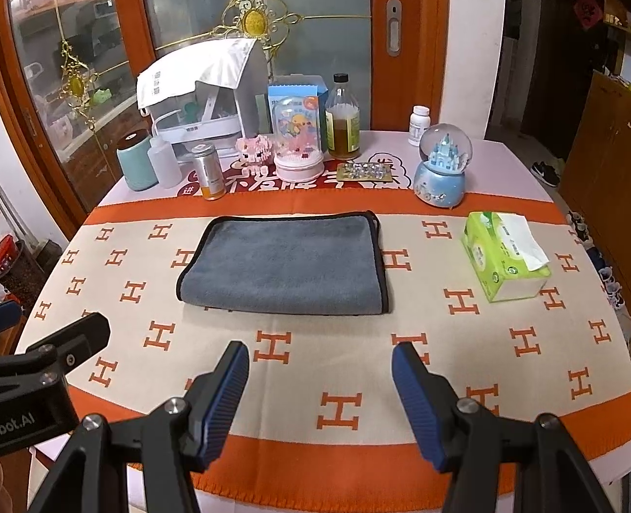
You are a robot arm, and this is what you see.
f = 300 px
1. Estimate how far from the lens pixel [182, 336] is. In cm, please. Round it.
38 centimeters.
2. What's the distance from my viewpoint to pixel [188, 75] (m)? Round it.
It's roughly 0.53 meters from the lens.
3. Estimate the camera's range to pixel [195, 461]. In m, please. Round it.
Somewhere near 0.06 meters.
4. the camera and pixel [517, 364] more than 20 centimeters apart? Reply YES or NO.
YES.
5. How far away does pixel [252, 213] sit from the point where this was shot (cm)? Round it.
The depth is 55 centimeters.
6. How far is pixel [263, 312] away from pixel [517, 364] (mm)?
They're about 353 millimeters apart.
